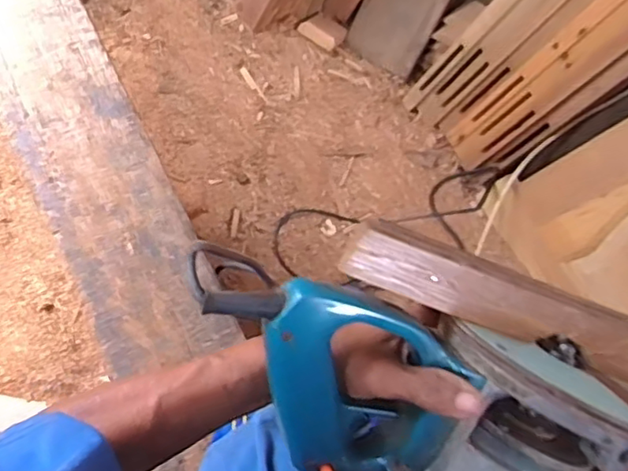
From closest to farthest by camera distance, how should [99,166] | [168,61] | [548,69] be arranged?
[99,166]
[548,69]
[168,61]

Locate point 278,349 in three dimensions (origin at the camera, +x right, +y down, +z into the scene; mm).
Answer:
(-23, 72, 379)

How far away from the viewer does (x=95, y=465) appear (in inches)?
13.62

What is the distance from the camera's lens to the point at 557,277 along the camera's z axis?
1380mm

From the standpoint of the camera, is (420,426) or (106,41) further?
(106,41)

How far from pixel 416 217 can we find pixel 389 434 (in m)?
1.096

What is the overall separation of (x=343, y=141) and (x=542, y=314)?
44.51 inches

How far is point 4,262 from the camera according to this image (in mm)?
956

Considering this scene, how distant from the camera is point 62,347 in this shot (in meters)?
0.867

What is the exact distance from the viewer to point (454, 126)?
1539mm

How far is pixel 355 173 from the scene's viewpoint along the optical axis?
1508 mm

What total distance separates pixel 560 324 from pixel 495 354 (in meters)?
0.074

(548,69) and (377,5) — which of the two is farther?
(377,5)

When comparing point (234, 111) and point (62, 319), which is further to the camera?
point (234, 111)

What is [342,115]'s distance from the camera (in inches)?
61.31

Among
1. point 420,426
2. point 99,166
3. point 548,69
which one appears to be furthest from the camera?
point 548,69

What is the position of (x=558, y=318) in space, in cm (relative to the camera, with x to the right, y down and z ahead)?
(15.6, 5.6, 44.2)

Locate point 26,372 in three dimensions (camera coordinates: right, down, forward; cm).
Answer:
(-44.2, 21.2, 85.5)

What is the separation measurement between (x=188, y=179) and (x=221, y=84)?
0.268 m

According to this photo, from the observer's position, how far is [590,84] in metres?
1.264

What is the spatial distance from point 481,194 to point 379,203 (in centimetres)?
22.6

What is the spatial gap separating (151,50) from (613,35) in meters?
0.955

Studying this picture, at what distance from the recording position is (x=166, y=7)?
151.0 centimetres
